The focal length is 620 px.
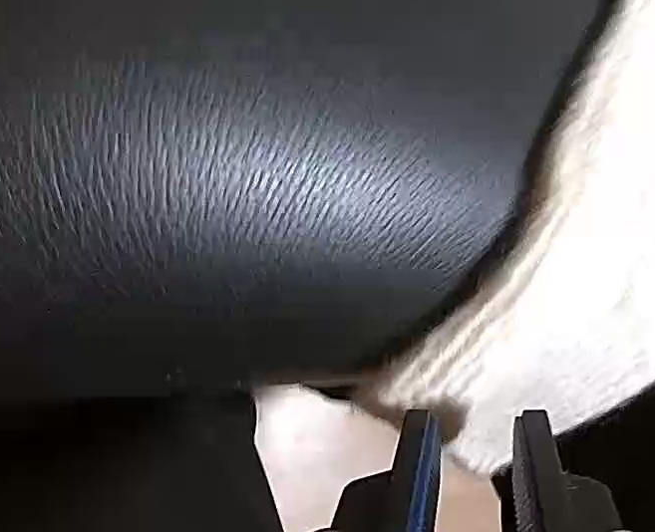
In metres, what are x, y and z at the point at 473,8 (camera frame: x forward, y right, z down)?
(0.162, 0.039, -0.075)

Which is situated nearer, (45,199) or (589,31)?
(45,199)

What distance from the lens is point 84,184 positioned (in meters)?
0.113

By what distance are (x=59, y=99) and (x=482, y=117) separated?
0.110m

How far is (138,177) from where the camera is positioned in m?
0.118

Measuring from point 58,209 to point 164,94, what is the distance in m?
0.032

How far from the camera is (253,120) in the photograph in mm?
130

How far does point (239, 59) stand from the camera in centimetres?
12.9

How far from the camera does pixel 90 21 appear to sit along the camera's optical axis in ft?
0.372

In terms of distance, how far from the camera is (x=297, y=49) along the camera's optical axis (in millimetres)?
136

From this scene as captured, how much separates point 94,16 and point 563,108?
13.9 centimetres

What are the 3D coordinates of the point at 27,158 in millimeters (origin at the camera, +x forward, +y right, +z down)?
(107, -59, -20)

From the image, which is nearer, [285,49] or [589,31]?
[285,49]

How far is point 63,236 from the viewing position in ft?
0.368

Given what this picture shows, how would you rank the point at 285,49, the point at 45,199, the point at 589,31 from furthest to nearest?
the point at 589,31 → the point at 285,49 → the point at 45,199

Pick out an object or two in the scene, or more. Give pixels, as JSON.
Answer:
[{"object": "sweater", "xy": [640, 216]}]

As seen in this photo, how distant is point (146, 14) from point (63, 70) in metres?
0.022

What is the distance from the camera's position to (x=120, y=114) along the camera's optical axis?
0.116 metres
